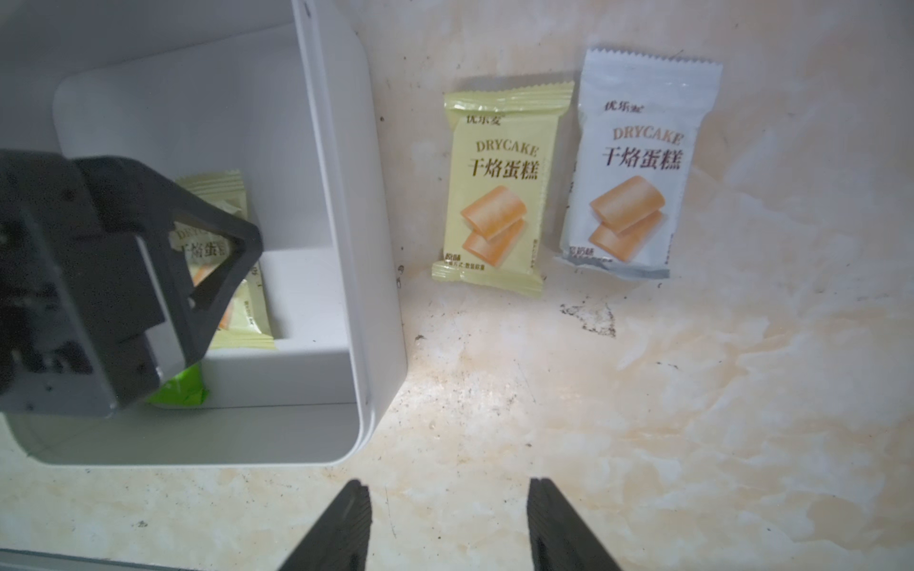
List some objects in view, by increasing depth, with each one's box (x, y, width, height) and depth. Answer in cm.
white snack packet: [560, 50, 162, 229]; 13.2 cm
yellow snack packet: [432, 82, 142, 214]; 14.0 cm

